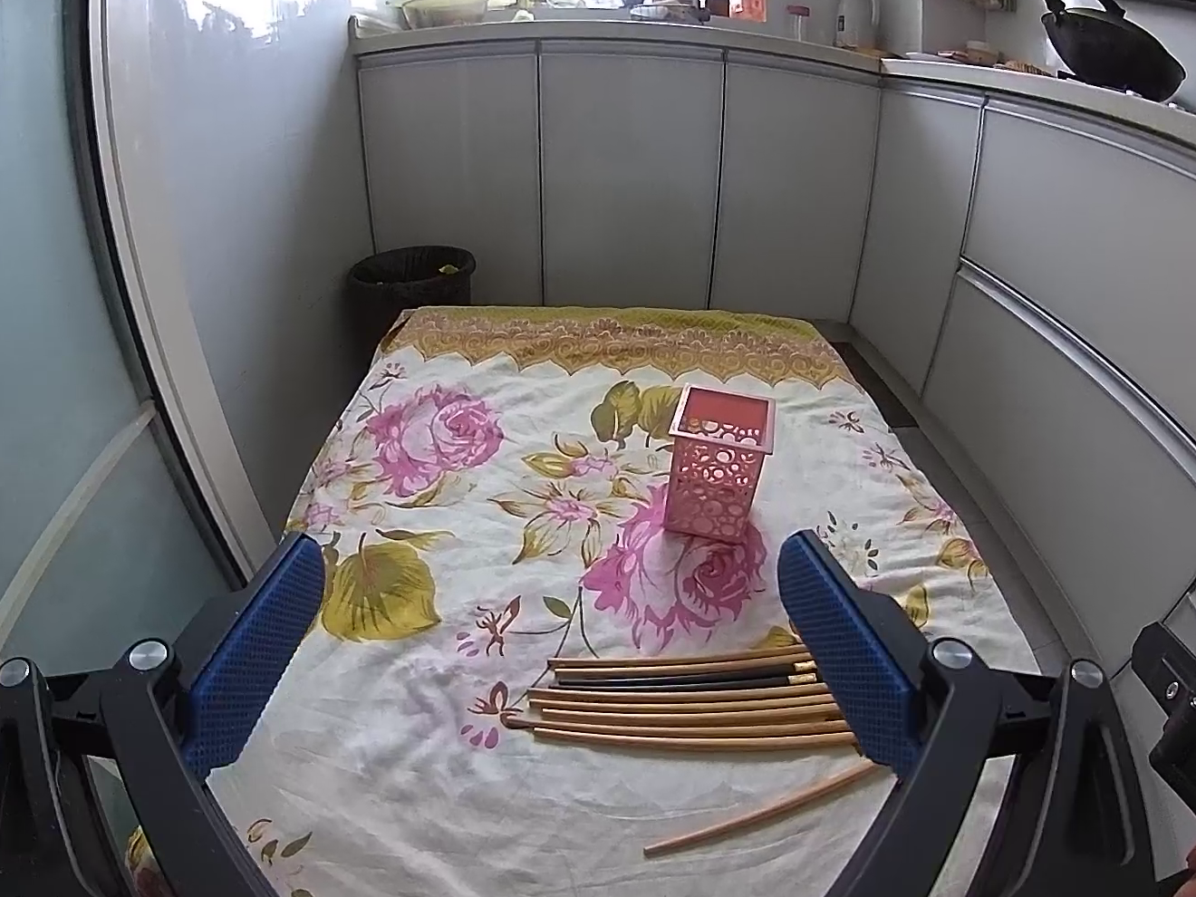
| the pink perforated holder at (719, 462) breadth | 6.9 centimeters |
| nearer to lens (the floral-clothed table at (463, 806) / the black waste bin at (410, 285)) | The floral-clothed table |
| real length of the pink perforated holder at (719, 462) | 12.4 centimeters |
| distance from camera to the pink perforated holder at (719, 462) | 39.9 centimeters |
